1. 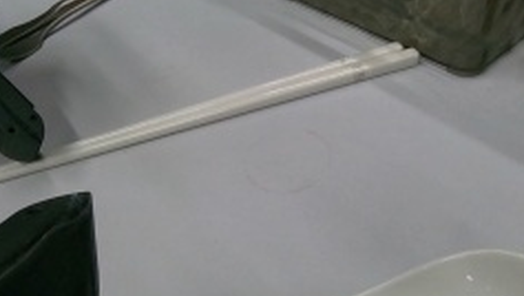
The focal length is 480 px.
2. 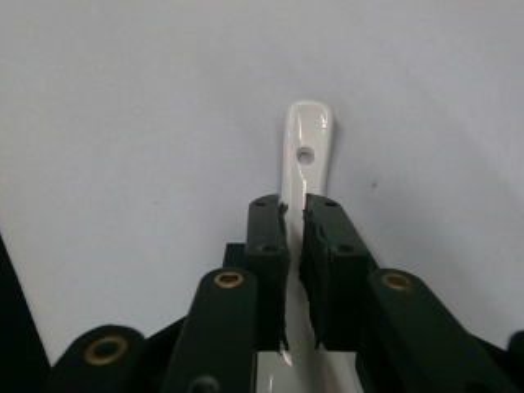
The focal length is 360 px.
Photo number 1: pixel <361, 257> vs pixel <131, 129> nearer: pixel <361, 257>
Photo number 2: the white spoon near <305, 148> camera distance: 128 millimetres
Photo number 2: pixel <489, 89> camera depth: 135 millimetres
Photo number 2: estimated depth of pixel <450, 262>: 115 millimetres
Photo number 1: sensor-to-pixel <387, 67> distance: 243 millimetres
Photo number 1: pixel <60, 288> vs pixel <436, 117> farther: pixel <436, 117>
